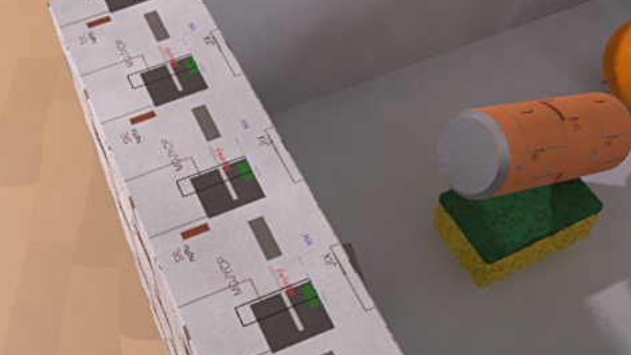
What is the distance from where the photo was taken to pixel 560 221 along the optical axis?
0.575 metres

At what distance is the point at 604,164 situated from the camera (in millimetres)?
572

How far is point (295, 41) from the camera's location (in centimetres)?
62.2

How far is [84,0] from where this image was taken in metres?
0.345

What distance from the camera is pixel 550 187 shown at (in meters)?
0.590

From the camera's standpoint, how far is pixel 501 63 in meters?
0.705

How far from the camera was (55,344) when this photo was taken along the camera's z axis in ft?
1.851

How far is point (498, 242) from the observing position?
22.24 inches
